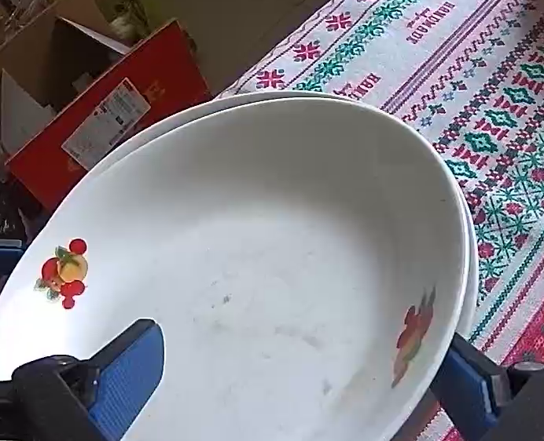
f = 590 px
Question: Work out how far the spot at pixel (x=289, y=131) is from the camera's viewpoint. A rough figure will do. Say it as you would aloud.
Answer: twenty-three centimetres

Question: Tell me the distance from the viewpoint to the spot at pixel (x=496, y=347). A rough figure will do. Say it as you would aloud.
Answer: nineteen centimetres

Question: Where along the depth axis is the spot at pixel (x=390, y=224), counting from the camera? A rough figure will do. Say it as you would aloud.
Answer: nineteen centimetres

Question: checking depth order, the spot at pixel (x=274, y=180) or the spot at pixel (x=431, y=228) nearer the camera?
Answer: the spot at pixel (x=431, y=228)

Question: The spot at pixel (x=277, y=38) — depth? A rough figure will do. Say it as you would aloud.
Answer: one hundred twenty-five centimetres

Question: What's the distance from my viewpoint to the spot at pixel (x=360, y=139)? A rough figure will do. Say it as you would aloud.
Answer: twenty-one centimetres

